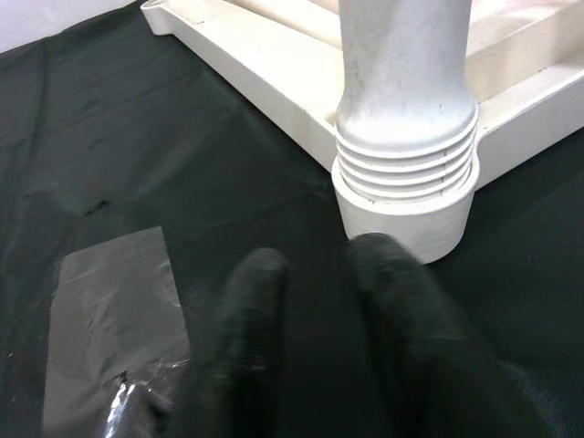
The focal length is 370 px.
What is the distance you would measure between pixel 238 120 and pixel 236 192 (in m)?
0.08

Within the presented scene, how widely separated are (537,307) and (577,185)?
0.236ft

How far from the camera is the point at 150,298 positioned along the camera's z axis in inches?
7.19

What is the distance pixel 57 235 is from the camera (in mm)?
230

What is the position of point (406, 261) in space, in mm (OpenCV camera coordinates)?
(25, 8, 80)

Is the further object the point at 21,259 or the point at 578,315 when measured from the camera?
the point at 21,259

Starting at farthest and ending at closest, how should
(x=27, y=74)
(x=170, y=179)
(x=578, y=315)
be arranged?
(x=27, y=74) > (x=170, y=179) > (x=578, y=315)

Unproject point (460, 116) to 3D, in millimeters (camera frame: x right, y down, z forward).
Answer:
(49, -31, 106)

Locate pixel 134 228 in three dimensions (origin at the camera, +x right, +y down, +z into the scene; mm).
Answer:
(-94, 3, 219)

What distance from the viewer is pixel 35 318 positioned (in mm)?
190

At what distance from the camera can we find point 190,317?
170mm

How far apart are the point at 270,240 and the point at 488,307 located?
10.3 centimetres

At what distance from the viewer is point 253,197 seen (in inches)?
8.41

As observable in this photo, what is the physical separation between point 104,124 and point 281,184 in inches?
7.83

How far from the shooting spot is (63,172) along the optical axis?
27.9 centimetres

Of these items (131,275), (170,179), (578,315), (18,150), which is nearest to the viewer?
(578,315)

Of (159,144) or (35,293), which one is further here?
(159,144)

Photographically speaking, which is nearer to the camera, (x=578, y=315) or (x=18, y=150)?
(x=578, y=315)

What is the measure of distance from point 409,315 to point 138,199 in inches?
8.33

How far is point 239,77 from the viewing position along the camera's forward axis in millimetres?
253

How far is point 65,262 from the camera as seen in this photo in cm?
21.2

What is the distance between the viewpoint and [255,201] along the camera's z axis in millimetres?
212
